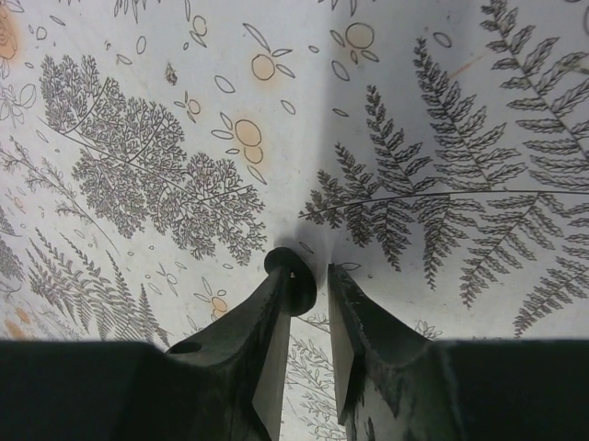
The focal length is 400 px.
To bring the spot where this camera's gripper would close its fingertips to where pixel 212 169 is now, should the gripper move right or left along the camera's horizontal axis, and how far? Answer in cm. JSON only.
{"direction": "left", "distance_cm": 3.8}

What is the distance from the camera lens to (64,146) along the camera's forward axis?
0.674ft

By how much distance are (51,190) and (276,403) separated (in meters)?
0.198

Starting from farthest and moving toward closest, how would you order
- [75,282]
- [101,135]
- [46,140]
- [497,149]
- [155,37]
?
[75,282] > [46,140] > [101,135] > [155,37] > [497,149]

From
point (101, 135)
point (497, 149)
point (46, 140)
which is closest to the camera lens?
point (497, 149)

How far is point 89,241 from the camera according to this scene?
9.39 inches

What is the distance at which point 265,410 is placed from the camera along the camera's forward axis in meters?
0.082

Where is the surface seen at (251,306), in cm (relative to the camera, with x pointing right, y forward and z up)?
(-1.1, 10.0, -2.2)

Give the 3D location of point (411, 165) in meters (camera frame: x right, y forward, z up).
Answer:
(0.035, 0.117, 0.016)

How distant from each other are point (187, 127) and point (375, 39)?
82mm

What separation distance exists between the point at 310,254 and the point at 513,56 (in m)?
0.093

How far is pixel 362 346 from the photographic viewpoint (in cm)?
7.4

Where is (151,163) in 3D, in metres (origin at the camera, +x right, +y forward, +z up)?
(-0.062, 0.177, 0.025)

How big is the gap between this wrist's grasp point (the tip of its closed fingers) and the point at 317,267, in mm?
7

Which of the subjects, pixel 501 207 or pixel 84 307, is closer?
pixel 501 207

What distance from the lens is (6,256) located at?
320mm

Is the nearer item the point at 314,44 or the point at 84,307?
the point at 314,44

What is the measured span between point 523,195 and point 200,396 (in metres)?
0.097

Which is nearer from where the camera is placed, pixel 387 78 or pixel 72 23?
pixel 387 78

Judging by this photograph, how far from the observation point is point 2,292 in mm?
371

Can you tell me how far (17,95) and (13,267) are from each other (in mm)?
179

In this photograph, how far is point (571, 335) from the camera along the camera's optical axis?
11.5 cm

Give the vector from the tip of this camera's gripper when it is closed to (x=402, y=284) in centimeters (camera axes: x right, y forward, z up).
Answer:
(3.3, -1.1, -0.2)

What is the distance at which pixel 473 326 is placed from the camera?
0.131 meters

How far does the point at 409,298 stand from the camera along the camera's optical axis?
0.140 meters

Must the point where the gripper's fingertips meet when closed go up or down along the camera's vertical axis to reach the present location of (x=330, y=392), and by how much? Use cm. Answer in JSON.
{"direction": "down", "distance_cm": 6.3}

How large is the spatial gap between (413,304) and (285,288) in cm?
4.7
